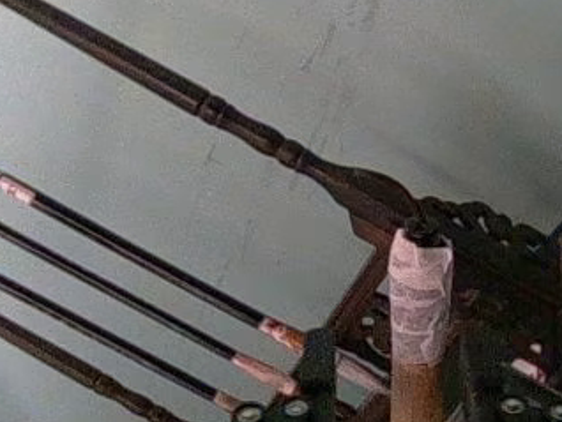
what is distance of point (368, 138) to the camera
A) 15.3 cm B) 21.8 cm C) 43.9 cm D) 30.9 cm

C)

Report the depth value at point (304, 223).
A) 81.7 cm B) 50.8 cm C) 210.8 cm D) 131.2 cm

B)

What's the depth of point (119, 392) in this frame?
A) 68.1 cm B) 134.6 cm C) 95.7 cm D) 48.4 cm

D)

